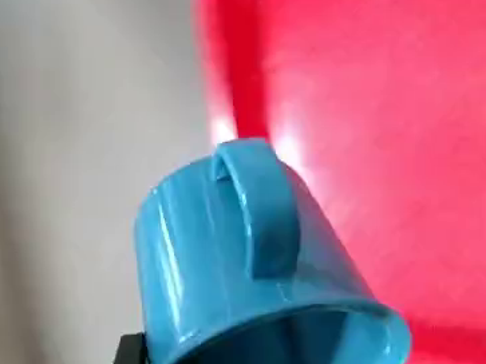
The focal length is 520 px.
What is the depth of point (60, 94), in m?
0.461
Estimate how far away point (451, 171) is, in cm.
28.7
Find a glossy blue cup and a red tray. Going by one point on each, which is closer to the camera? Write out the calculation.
Glossy blue cup: at (260, 308), depth ≈ 11.9 cm
Red tray: at (414, 34), depth ≈ 28.0 cm
Comparison: 11.9 < 28.0
Answer: glossy blue cup
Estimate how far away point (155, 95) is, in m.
0.399
